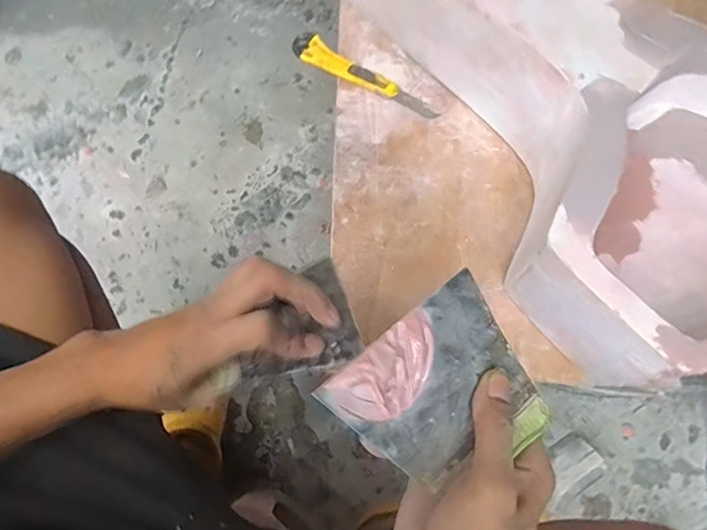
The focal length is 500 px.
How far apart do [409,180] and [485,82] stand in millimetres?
137

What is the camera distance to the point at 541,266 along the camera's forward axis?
1.446 ft

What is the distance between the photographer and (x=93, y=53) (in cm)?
94.5

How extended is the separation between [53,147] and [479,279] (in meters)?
0.779

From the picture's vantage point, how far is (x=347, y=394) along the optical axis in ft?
0.894

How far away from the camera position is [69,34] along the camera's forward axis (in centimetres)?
95.1

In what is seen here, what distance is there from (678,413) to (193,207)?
829 millimetres

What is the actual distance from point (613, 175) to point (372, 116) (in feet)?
0.923

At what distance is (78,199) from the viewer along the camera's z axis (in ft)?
2.747

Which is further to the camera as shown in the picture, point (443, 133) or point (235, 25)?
point (235, 25)

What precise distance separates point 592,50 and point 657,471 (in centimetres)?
59.8

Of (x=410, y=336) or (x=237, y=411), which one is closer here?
(x=410, y=336)

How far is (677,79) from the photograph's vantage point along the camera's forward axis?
0.524 m

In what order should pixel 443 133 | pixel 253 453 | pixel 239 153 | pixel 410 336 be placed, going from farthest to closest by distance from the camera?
pixel 239 153, pixel 253 453, pixel 443 133, pixel 410 336

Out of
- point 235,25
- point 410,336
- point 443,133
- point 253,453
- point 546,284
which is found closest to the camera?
point 410,336

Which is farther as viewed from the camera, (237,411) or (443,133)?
(237,411)

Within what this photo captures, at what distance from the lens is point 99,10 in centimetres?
98.9

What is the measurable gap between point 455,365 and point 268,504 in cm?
42.3

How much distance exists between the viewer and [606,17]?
495mm

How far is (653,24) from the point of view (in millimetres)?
489

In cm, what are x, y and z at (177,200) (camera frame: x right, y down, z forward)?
(-30.2, -11.0, 84.4)

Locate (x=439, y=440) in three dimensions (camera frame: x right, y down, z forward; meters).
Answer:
(0.048, 0.099, 0.282)

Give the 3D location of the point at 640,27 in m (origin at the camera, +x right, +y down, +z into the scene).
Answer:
(0.277, -0.230, 0.489)
